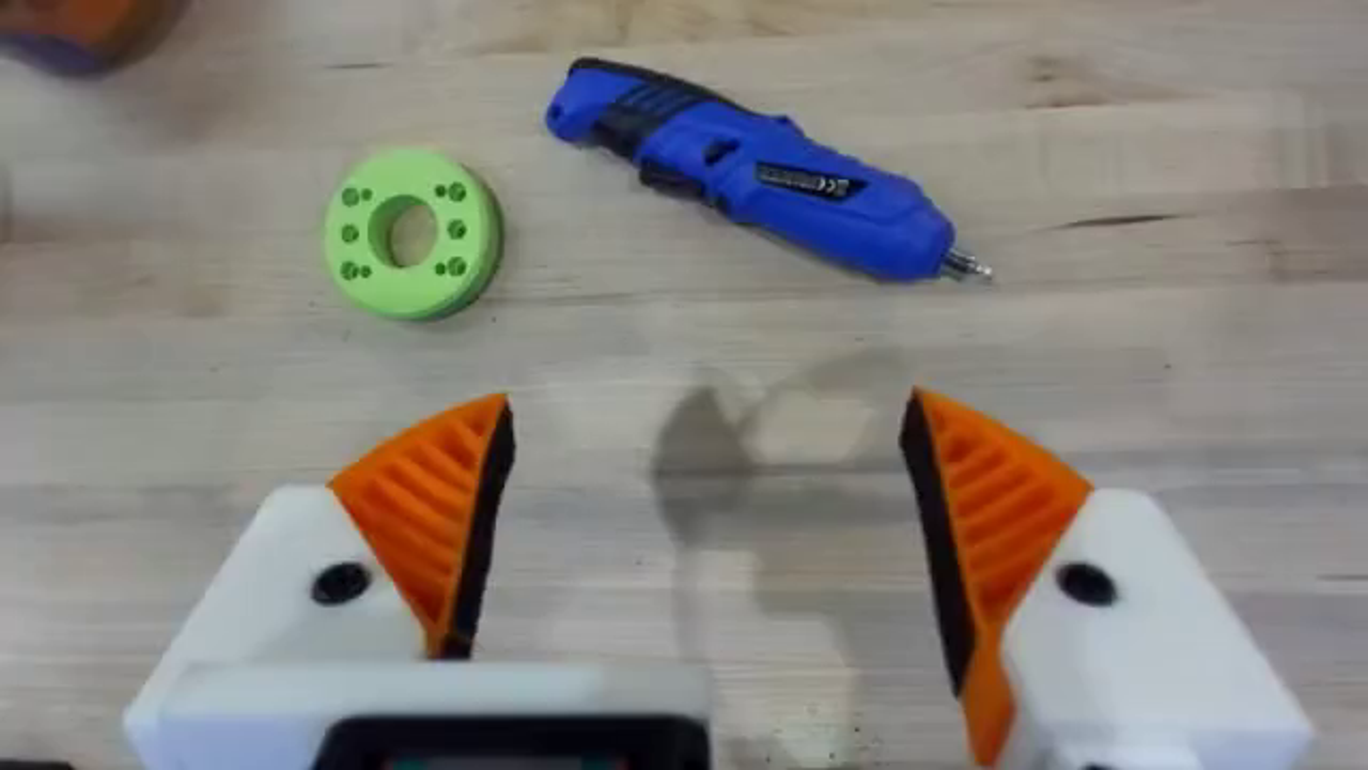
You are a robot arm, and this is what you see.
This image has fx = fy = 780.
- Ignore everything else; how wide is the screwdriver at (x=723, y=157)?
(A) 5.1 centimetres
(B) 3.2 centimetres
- A
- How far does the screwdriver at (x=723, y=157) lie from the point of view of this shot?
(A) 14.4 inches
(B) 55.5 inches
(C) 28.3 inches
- A
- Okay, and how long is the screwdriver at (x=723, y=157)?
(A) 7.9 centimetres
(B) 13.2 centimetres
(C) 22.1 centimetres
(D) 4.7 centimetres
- C
